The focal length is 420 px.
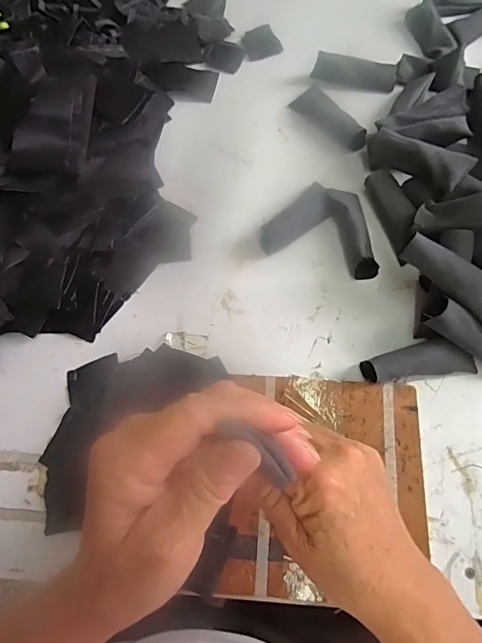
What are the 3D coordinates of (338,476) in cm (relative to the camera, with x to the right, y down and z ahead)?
(4.8, 7.6, 20.9)

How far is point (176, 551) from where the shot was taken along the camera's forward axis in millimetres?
155

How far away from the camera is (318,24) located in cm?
59.3

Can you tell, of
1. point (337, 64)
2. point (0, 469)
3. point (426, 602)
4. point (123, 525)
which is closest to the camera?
point (123, 525)

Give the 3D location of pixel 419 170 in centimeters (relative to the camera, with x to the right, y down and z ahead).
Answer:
(19.0, -16.0, 45.0)

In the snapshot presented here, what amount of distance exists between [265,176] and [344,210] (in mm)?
118

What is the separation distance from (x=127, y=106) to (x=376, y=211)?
29.2 cm

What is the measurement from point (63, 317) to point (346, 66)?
462 millimetres

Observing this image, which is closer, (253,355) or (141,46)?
(253,355)

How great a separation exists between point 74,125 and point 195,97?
211 millimetres

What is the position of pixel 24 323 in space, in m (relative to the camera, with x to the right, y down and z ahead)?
(-0.209, 0.002, 0.408)

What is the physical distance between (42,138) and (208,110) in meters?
0.235

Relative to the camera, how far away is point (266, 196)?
496 mm

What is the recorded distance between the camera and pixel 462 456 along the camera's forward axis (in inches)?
14.98

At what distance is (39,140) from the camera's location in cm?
39.2

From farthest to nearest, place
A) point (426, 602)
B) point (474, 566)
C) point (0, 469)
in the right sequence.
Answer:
point (0, 469) > point (474, 566) > point (426, 602)

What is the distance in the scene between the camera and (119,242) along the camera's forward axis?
45.1 centimetres

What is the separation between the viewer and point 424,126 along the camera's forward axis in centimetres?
46.5

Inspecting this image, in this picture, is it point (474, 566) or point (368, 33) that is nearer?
point (474, 566)

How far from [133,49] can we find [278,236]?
343 mm

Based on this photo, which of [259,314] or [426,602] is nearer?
[426,602]

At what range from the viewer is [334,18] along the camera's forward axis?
59.7 cm

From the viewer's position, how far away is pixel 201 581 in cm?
33.7
